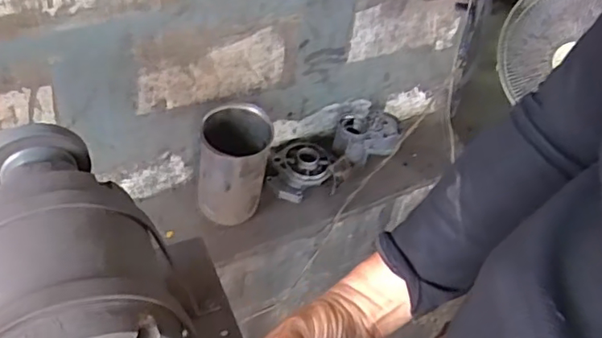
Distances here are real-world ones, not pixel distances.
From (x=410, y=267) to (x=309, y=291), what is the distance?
79.3 centimetres

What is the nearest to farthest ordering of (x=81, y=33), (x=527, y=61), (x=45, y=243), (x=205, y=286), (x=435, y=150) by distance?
(x=45, y=243)
(x=205, y=286)
(x=81, y=33)
(x=435, y=150)
(x=527, y=61)

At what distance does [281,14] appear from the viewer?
0.96 meters

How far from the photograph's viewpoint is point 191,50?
36.16 inches

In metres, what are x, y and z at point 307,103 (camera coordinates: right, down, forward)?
(0.012, -0.133, 1.136)

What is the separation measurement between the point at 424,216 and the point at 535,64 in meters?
1.11

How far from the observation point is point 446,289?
467 millimetres

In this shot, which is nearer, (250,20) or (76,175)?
(76,175)

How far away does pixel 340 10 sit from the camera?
1023 millimetres

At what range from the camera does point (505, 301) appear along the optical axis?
324mm

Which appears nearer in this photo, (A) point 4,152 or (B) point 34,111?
(A) point 4,152

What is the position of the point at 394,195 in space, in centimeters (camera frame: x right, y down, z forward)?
(19.7, 5.5, 118.1)

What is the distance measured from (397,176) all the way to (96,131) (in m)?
0.62

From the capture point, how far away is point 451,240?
1.496 ft

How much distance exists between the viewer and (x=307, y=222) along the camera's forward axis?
110.5 cm

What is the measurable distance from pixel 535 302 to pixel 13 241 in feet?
1.18

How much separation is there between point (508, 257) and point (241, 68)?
73.1 cm

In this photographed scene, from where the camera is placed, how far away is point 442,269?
0.46m

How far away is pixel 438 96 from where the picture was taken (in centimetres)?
134.3

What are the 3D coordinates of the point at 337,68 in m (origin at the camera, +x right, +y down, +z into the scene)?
(0.073, -0.201, 1.118)

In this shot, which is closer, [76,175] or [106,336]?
[106,336]

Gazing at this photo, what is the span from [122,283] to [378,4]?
0.82 metres

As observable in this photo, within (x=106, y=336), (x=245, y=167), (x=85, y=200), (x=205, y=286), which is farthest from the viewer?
(x=245, y=167)
